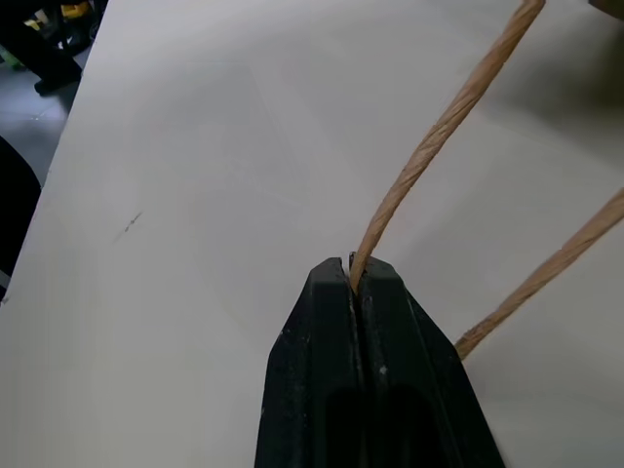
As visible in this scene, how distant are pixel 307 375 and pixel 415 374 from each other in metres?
0.02

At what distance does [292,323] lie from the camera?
0.08 metres

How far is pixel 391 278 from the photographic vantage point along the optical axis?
7.9 cm

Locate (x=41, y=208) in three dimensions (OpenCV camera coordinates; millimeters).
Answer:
(-116, -11, 165)

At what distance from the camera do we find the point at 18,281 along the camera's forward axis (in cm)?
14.1

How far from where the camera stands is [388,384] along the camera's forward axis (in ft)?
0.19

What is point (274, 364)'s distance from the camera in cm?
6.7

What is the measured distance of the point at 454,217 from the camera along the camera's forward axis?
0.09 m

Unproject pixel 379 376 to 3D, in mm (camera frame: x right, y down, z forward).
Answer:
(11, 22, 58)

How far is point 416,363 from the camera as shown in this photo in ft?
0.19

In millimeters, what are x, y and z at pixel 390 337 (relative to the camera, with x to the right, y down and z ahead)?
(13, 16, 60)

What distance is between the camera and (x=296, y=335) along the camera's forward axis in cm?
6.7

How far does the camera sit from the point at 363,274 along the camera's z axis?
7.9 cm
